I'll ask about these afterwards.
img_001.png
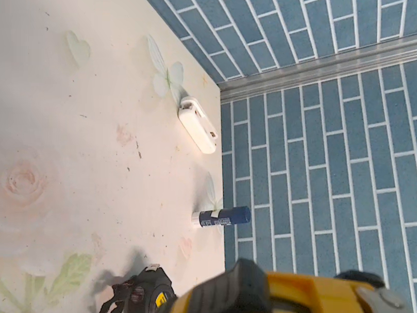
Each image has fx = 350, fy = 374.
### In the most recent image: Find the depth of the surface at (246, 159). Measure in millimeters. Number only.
734

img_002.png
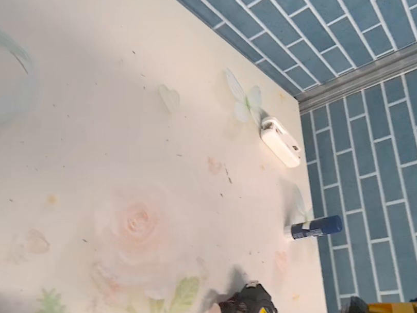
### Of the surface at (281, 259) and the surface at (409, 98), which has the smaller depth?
surface at (281, 259)

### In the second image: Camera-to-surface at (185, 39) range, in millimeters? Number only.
499

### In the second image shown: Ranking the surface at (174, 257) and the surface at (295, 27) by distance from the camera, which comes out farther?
surface at (295, 27)

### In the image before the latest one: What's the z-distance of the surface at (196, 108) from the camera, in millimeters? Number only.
596

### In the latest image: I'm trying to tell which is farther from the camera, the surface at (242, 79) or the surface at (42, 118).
surface at (242, 79)

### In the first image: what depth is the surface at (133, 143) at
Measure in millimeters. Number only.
463

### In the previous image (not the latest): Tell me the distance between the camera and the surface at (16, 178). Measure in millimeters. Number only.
309

